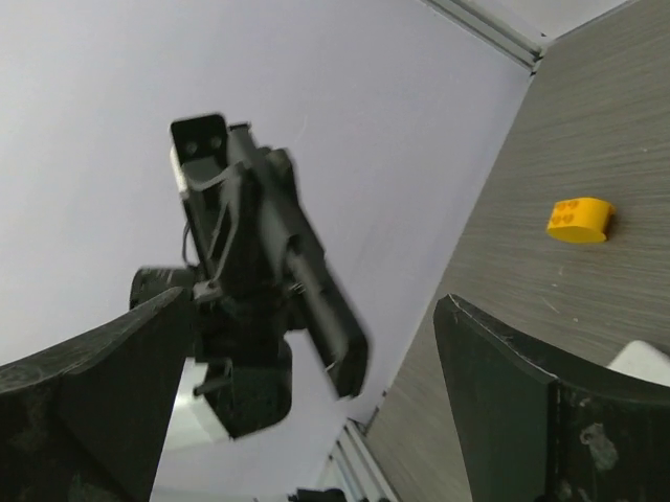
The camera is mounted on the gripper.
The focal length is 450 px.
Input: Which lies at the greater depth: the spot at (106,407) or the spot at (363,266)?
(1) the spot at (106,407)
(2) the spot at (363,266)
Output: 2
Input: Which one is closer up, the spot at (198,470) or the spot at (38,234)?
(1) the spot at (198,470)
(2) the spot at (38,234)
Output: 2
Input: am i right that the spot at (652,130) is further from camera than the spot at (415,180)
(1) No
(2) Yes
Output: 1
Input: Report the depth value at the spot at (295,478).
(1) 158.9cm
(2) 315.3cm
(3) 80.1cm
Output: 3
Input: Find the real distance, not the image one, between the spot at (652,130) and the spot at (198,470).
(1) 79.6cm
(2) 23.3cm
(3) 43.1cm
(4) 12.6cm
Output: 1
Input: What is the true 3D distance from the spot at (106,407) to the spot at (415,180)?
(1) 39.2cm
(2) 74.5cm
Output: 2
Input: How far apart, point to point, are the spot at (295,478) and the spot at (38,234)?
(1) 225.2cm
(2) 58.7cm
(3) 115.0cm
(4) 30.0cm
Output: 2
